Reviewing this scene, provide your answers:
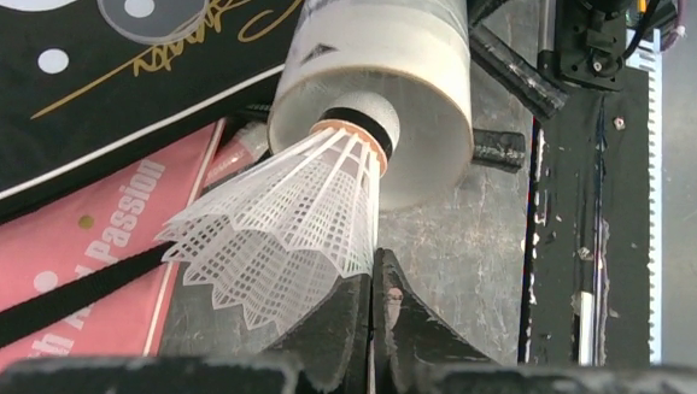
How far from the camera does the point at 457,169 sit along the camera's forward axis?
16.5 cm

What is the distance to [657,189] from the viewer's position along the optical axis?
45.4cm

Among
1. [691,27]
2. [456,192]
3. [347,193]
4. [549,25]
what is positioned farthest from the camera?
[691,27]

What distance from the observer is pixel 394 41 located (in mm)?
149

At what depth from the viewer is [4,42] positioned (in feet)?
1.044

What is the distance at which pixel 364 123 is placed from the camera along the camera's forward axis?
153 mm

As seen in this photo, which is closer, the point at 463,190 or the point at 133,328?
the point at 133,328

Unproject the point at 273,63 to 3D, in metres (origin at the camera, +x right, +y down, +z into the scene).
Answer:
(-0.048, -0.086, 0.339)

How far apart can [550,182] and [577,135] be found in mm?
54

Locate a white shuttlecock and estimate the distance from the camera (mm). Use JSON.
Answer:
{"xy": [288, 223], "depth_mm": 133}

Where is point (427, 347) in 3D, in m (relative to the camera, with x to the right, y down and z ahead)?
(0.012, 0.023, 0.079)

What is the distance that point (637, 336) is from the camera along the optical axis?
1.373ft

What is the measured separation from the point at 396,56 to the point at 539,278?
32.0cm

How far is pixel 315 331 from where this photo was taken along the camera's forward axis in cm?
8.7

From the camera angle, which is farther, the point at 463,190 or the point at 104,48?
the point at 463,190

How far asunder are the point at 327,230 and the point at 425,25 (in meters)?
0.071

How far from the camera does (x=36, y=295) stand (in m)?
0.296

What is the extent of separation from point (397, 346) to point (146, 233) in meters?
0.272
